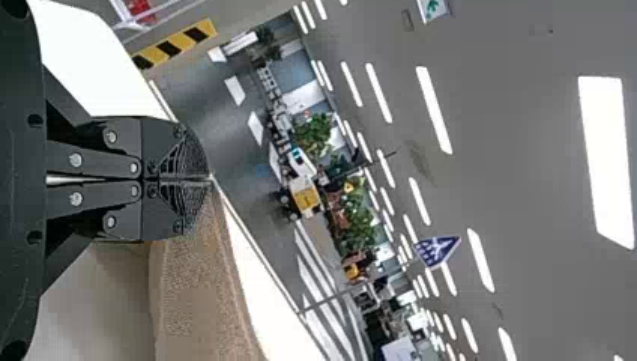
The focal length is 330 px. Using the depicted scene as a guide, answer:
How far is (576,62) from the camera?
6.566 feet

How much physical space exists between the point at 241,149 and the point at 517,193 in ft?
12.18

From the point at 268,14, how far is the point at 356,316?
25.831 feet

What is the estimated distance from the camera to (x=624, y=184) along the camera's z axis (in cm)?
203.0

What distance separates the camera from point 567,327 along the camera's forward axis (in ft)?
12.23

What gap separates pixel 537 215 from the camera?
10.620 feet

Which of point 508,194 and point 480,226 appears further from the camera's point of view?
point 480,226

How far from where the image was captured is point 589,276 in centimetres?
289.4

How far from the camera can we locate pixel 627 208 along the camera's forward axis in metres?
2.10

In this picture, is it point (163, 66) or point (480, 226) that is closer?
point (163, 66)

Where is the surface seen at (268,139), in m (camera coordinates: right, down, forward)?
(-1.317, -1.045, 8.515)

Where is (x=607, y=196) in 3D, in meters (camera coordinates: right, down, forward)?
(1.966, 0.117, 2.190)

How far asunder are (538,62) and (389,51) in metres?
3.01

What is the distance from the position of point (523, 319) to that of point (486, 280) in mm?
787

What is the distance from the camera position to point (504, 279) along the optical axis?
4.83 m

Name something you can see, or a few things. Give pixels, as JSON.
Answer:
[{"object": "towel", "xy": [187, 300]}]

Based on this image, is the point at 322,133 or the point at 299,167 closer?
the point at 299,167

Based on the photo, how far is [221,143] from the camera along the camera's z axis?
414.8 cm
